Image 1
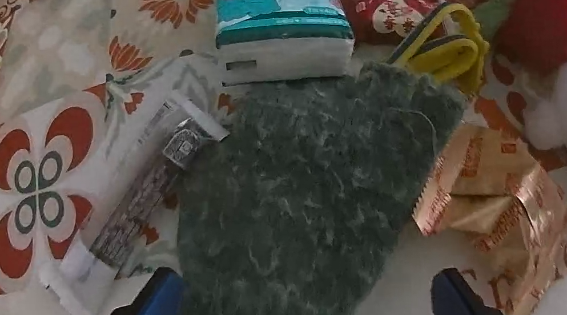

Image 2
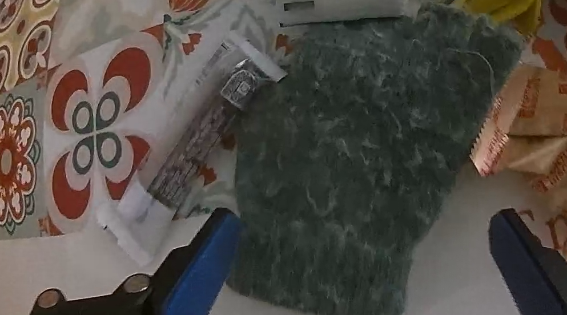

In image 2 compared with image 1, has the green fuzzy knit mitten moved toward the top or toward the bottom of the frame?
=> toward the top
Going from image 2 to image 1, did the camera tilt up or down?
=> up
